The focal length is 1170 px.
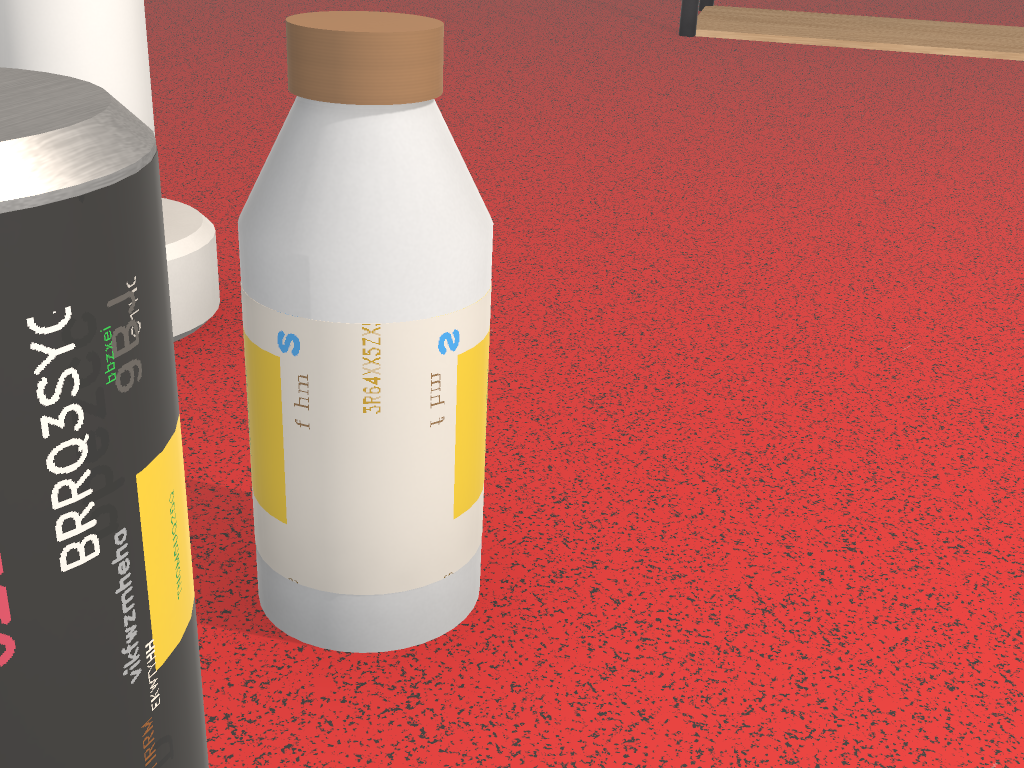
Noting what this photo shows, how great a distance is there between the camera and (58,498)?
112mm

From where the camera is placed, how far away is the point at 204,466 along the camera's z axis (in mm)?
326

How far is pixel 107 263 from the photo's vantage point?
0.110m

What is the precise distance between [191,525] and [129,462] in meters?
0.185

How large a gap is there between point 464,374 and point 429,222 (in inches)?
1.33

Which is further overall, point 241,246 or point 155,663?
point 241,246

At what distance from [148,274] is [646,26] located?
1184 millimetres

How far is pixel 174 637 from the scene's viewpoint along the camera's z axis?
5.29 inches

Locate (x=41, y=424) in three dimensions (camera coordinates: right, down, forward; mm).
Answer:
(-44, 4, 108)

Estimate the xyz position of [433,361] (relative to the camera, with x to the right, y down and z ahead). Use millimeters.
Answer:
(-15, -4, 230)

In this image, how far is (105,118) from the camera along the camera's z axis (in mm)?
114

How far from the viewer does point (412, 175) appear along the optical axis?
220 millimetres

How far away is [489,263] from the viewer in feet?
0.785

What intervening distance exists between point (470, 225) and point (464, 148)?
18.61 inches

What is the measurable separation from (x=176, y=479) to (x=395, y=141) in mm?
105

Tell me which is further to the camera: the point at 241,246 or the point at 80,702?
the point at 241,246

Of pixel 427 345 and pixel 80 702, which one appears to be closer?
pixel 80 702

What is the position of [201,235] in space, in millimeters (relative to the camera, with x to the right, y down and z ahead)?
(-108, -52, 407)

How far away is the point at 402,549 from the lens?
244 millimetres

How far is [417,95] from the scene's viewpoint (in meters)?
0.219

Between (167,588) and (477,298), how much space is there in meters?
0.116
